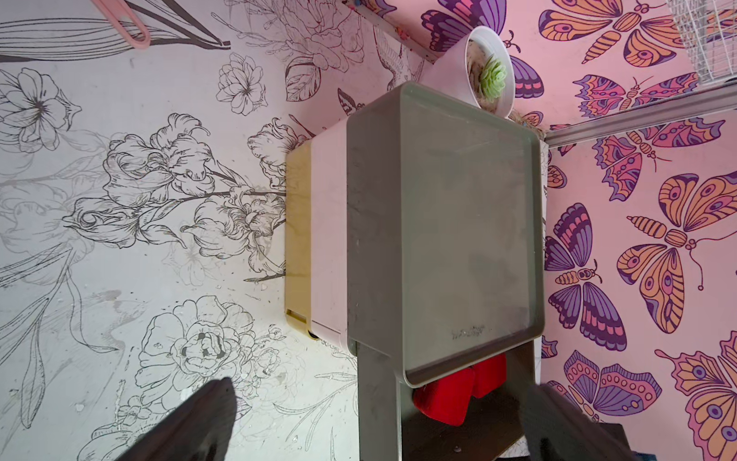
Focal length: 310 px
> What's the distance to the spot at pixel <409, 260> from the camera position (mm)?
214 millimeters
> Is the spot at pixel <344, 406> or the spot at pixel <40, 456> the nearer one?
the spot at pixel <40, 456>
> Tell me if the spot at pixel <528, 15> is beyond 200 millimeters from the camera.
yes
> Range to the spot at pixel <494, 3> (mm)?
453 millimeters
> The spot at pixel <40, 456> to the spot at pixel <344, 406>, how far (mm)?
286 millimeters
